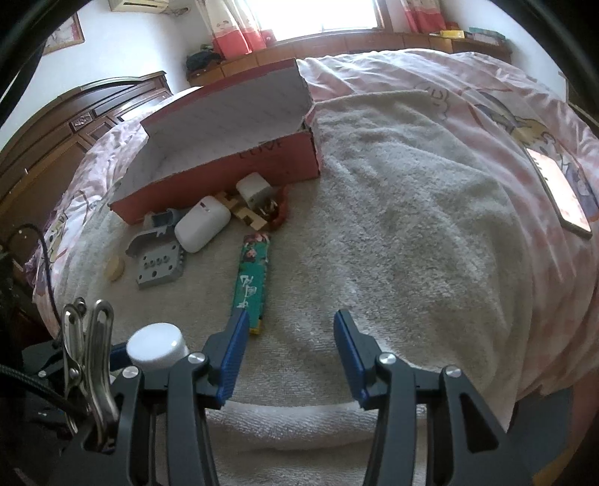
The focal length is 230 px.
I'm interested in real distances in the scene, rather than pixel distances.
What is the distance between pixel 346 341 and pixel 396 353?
0.159 feet

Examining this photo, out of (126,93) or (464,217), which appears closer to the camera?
(464,217)

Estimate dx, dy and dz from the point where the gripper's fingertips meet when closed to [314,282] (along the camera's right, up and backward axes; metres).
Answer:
(0.016, 0.018, -0.027)

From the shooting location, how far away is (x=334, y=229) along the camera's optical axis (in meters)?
0.173

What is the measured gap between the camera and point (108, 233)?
29.0 centimetres

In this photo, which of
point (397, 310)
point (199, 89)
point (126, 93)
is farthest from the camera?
point (126, 93)

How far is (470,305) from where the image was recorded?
0.108 metres

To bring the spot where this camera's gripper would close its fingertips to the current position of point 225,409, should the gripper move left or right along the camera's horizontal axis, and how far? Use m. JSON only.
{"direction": "left", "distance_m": 0.038}

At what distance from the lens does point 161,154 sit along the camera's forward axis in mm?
340

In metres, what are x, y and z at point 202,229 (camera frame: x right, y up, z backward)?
(-0.077, 0.023, -0.191)

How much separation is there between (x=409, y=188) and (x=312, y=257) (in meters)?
0.098

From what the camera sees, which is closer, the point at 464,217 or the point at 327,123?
the point at 464,217

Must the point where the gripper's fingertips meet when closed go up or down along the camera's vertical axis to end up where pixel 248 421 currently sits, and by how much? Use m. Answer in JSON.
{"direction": "down", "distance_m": 0.054}

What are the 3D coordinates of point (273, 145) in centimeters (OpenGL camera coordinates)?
(-1.3, 9.3, -17.7)

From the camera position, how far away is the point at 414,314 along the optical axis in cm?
12.2

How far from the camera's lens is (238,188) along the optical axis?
0.645 ft

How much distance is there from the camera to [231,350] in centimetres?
8.5

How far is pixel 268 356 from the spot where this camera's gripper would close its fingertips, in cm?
3.4

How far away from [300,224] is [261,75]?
22.9 centimetres

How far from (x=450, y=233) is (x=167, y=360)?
20.0cm

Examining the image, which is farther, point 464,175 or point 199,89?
point 199,89

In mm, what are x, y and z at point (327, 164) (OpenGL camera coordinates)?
(38, 92, -215)

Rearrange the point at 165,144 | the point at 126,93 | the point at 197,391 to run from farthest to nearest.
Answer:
the point at 126,93, the point at 165,144, the point at 197,391

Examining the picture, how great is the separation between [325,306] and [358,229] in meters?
0.064

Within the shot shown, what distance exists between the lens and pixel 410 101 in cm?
24.1

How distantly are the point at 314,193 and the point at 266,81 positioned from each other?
19.6cm

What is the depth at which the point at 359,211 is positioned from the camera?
17.5 cm
